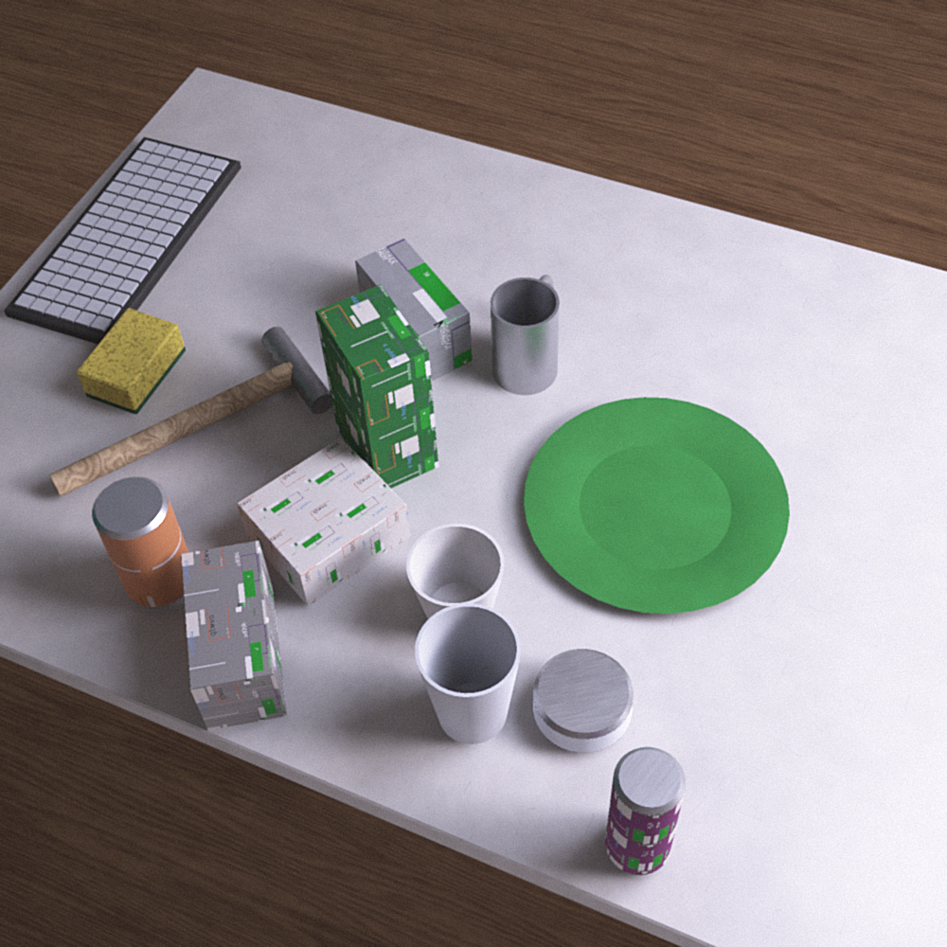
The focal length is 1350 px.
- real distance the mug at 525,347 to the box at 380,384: 0.19 m.
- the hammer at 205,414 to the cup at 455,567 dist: 0.31 m.
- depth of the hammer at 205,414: 1.35 m.
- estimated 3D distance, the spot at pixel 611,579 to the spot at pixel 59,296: 0.68 m.
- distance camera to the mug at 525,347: 1.32 m.
